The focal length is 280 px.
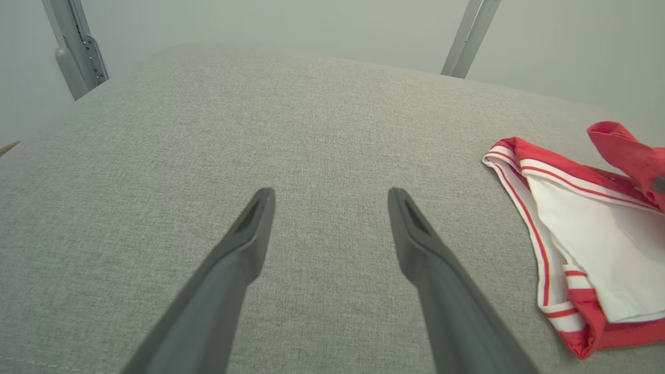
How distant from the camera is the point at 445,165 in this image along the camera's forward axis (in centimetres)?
26.9

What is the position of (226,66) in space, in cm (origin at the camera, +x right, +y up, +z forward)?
(-14.4, 16.4, 37.1)

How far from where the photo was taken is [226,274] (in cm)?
7.0

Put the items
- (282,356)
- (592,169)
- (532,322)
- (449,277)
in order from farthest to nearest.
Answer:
(592,169) → (532,322) → (282,356) → (449,277)

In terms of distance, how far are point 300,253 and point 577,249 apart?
7.94 inches

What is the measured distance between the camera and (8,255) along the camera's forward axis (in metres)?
0.157

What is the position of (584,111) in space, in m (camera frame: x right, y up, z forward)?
(0.401, 0.120, 0.445)

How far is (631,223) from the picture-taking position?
0.233 m

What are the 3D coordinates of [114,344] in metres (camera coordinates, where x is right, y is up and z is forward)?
(-0.117, -0.085, 0.144)

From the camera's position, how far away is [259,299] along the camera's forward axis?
169 mm

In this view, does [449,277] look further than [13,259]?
No

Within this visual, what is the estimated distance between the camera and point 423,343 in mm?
171

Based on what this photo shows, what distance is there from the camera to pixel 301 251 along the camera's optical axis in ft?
0.624

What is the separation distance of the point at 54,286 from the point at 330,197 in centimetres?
18.2

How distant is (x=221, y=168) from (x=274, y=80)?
17.3 cm

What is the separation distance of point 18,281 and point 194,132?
0.522ft

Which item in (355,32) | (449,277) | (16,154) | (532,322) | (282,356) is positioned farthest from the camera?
(355,32)

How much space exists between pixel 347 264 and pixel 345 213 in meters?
0.040

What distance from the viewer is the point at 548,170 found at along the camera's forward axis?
24.6cm

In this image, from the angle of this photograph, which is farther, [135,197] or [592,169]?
[592,169]

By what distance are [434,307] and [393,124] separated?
25.6 cm

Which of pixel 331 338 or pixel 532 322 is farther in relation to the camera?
pixel 532 322

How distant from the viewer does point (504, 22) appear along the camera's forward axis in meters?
0.695
